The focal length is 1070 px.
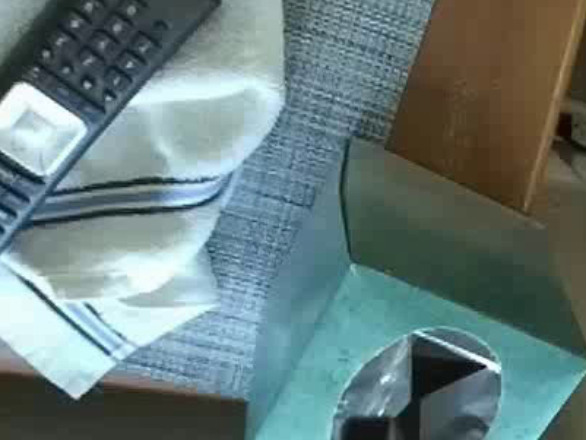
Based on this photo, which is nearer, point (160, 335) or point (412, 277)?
point (412, 277)

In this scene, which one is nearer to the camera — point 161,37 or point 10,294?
point 161,37

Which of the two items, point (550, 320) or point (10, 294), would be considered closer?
point (550, 320)

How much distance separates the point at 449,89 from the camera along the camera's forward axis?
0.52 meters

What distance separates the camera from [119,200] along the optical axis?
0.53m

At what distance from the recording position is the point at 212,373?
60.8 cm

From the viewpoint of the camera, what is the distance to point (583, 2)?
499 mm

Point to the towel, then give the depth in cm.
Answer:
[170, 132], 51.2 cm

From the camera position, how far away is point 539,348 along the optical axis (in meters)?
0.43

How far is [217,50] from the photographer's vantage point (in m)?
0.48

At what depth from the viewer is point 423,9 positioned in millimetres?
504

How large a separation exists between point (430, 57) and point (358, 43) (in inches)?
1.36

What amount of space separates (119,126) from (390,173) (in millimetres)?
126

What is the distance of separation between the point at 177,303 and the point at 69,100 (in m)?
0.12

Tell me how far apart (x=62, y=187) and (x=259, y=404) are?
14.1 cm

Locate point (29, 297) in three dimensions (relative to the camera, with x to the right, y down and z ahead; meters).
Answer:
(-0.132, 0.041, 0.582)

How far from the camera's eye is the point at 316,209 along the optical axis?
53.5cm

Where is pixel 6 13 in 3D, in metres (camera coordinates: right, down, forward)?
(-0.118, -0.086, 0.493)
